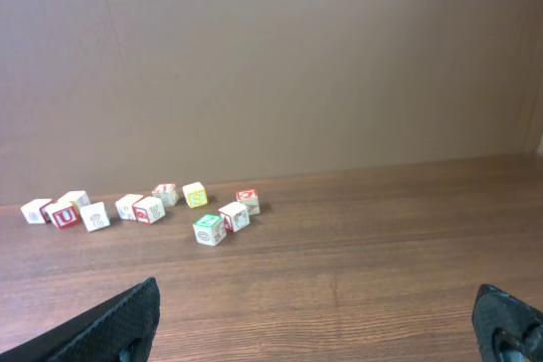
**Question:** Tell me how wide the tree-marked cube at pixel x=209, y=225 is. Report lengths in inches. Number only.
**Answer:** 1.5

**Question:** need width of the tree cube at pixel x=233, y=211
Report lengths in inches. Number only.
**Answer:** 1.3

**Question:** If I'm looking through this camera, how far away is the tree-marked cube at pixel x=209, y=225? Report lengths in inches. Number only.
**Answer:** 16.9

